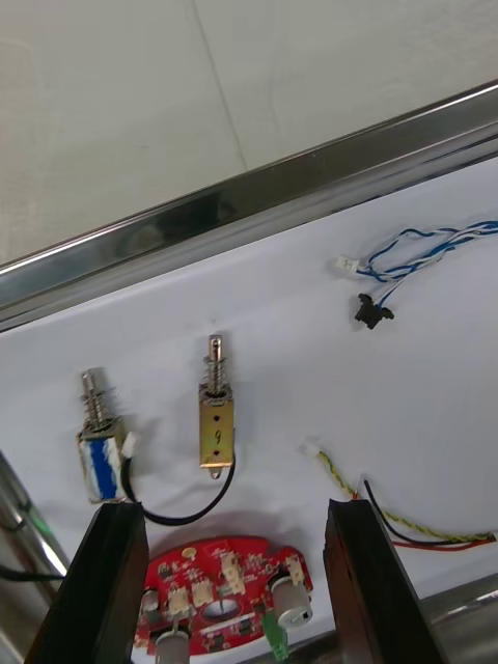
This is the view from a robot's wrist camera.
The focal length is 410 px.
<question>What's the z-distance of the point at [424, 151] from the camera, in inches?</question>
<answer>Approx. 5.0 inches</answer>
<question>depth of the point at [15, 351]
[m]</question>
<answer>Approx. 0.153 metres</answer>
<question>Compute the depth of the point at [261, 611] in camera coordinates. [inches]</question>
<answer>Approx. 7.8 inches</answer>
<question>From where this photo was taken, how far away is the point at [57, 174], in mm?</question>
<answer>Approx. 141 millimetres</answer>
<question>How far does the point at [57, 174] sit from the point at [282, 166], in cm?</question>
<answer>Approx. 7.9 centimetres</answer>
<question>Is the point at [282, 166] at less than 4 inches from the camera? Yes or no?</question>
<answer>No</answer>
